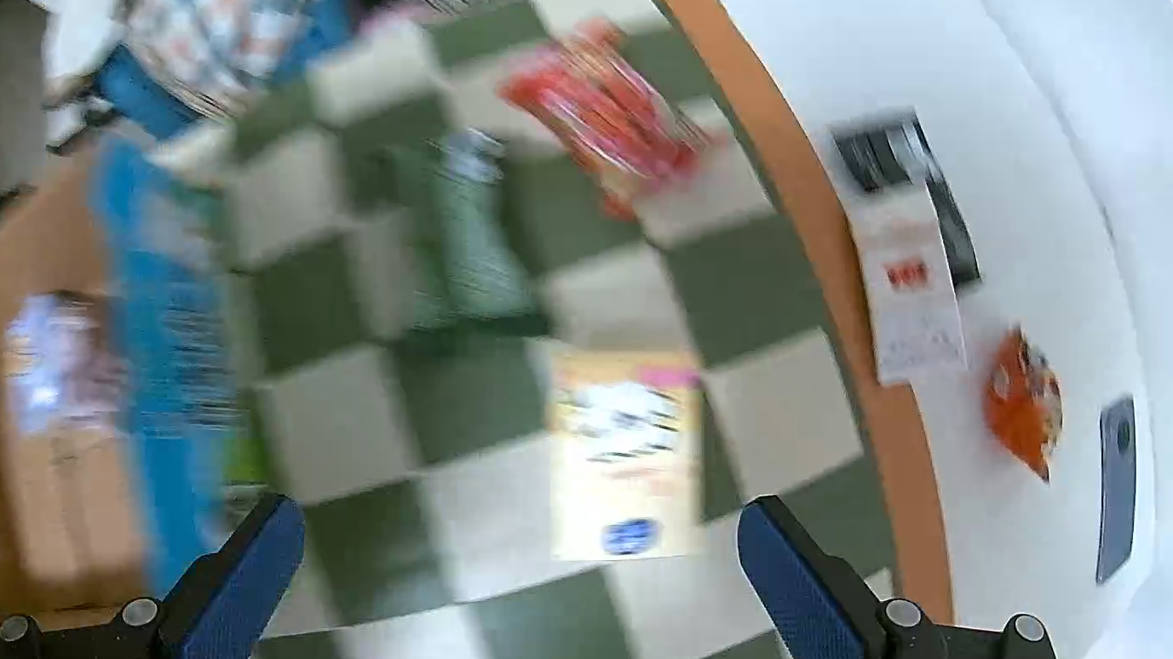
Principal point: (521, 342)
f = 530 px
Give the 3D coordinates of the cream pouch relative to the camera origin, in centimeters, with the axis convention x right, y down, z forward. (4.6, 4.5, 22.0)
